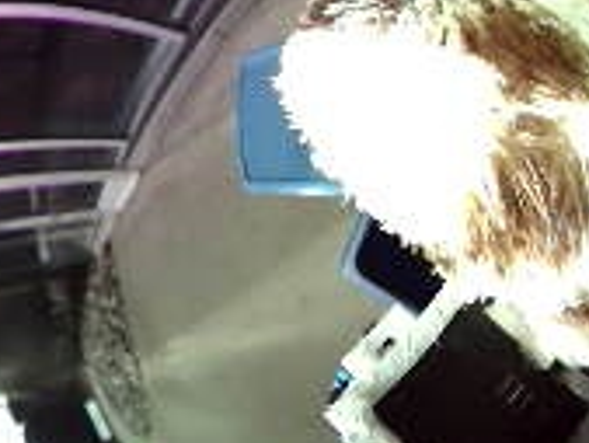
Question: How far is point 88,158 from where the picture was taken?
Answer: 1.956 m

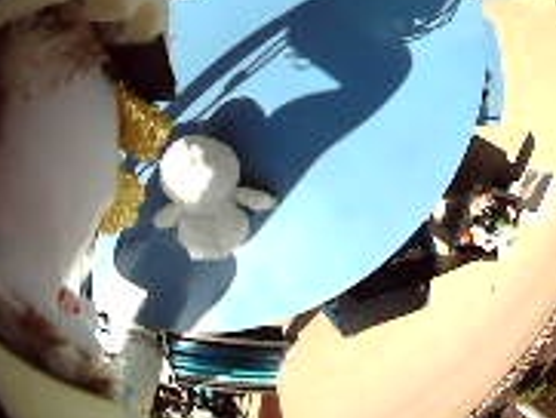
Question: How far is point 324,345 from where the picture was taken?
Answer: 1.437 m

